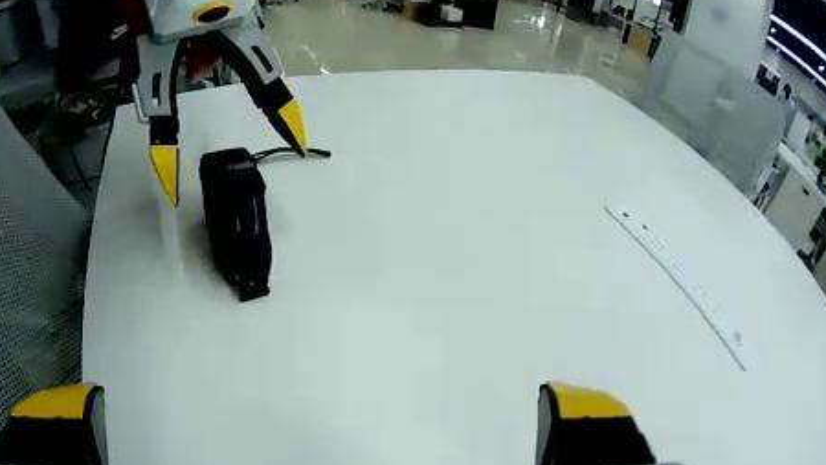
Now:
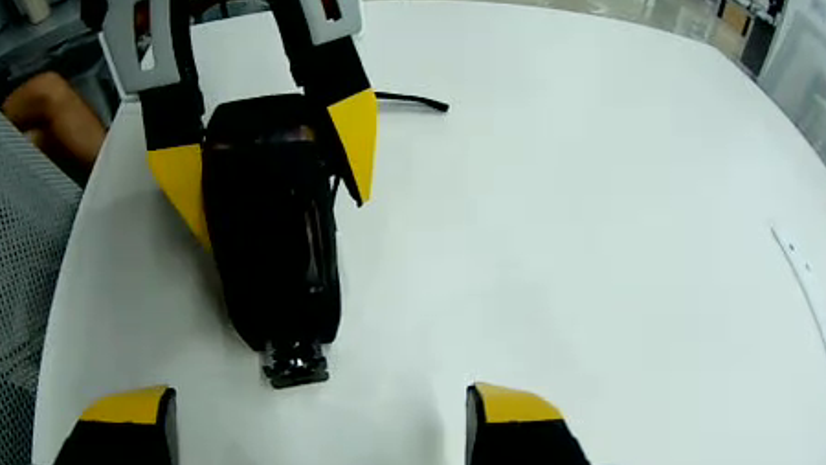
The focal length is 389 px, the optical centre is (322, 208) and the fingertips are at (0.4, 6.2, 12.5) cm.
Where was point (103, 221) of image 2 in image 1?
[112, 224]
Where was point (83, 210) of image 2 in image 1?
[95, 223]
